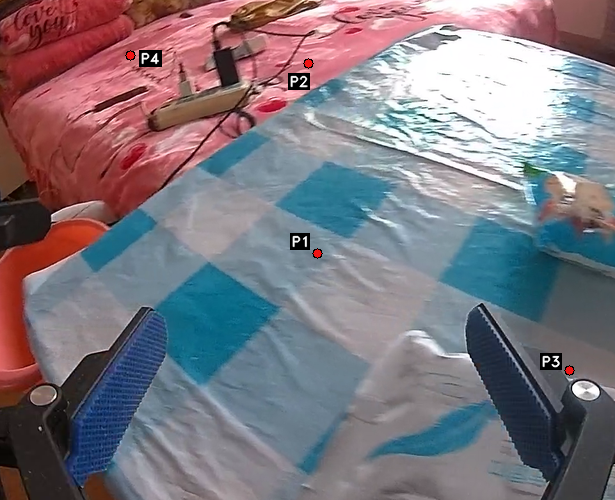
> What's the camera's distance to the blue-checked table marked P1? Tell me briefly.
It's 21.3 cm away.
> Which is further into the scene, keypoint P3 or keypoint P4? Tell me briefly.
That would be keypoint P4.
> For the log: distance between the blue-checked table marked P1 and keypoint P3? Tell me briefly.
Roughly 14.1 cm in a straight line.
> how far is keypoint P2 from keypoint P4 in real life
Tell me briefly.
88.9 cm or so.
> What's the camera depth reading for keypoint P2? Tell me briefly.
70.8 cm.
